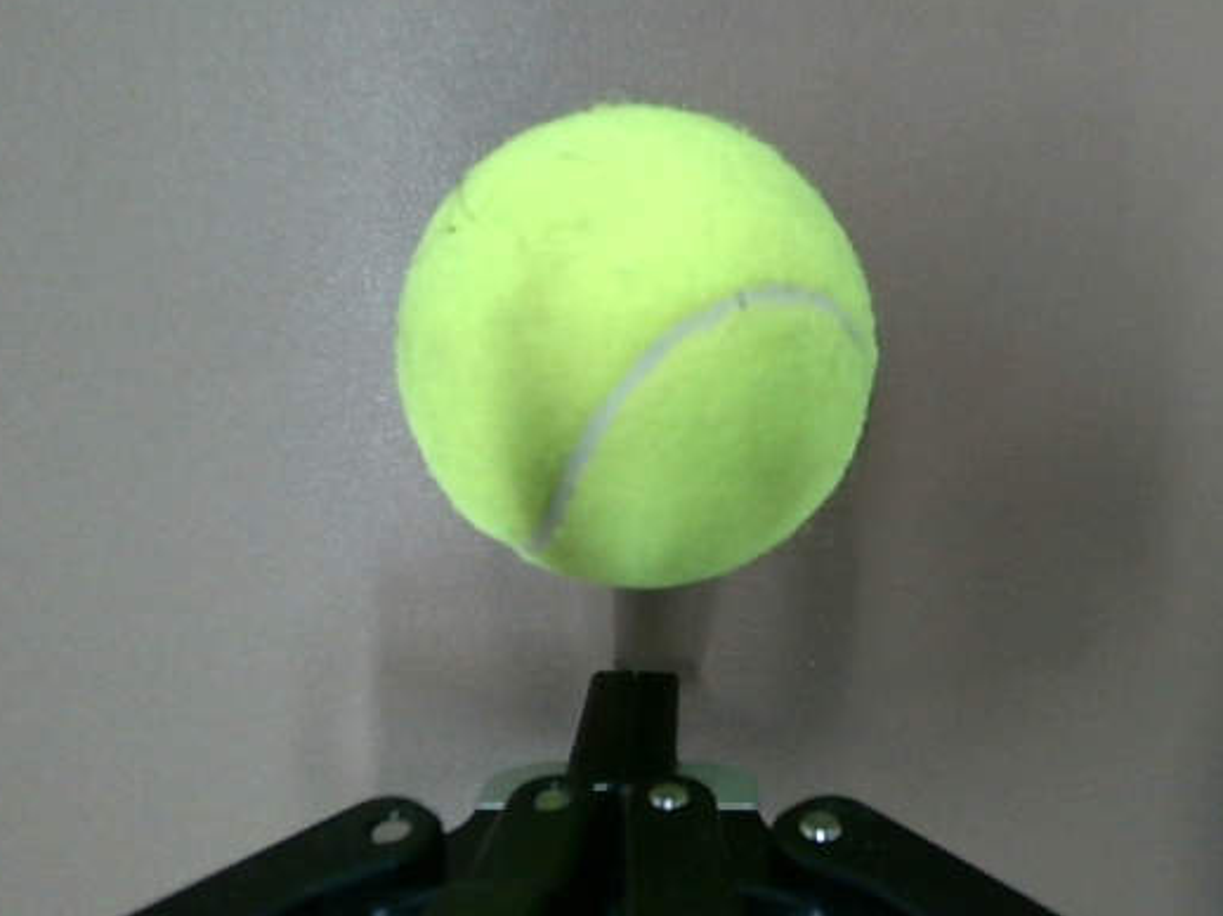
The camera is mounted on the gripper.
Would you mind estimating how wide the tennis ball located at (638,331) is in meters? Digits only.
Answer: 0.059
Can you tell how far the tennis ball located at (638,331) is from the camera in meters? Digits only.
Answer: 0.104
